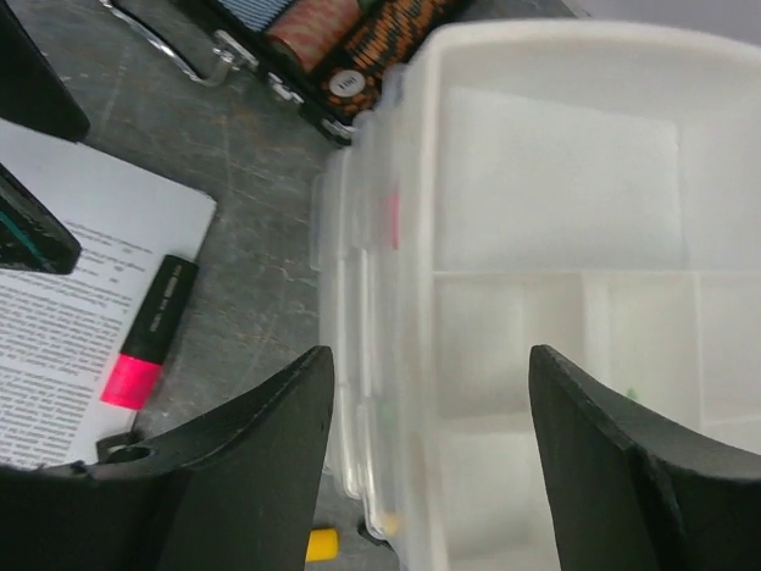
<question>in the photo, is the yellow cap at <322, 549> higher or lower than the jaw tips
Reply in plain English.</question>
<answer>In the photo, the yellow cap at <322, 549> appears lower than the jaw tips.</answer>
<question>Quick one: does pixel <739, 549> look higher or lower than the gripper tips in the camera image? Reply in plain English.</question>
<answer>In the camera image, pixel <739, 549> appears lower than the gripper tips.</answer>
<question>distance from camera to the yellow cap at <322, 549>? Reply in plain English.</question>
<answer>The camera is 15 in from the yellow cap at <322, 549>.</answer>
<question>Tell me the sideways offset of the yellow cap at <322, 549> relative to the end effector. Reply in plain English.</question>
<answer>Maybe 3 in left.</answer>
